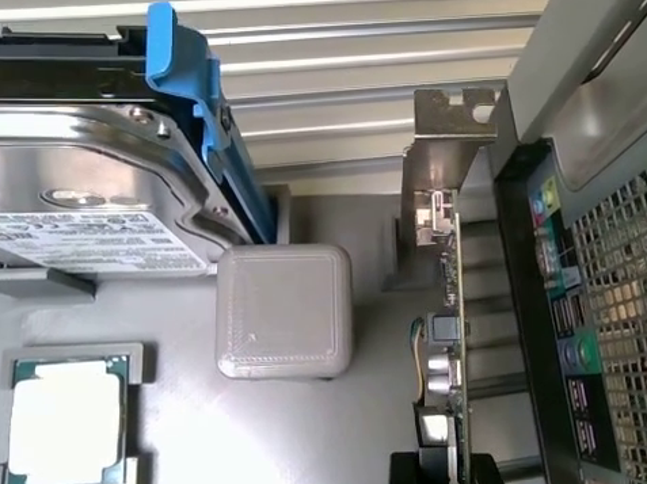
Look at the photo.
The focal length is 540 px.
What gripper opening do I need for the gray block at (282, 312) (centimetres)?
2.8 centimetres
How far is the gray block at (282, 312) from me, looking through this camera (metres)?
0.112 metres
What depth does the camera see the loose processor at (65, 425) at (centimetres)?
21.9 centimetres
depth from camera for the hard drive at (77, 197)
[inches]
5.6 inches
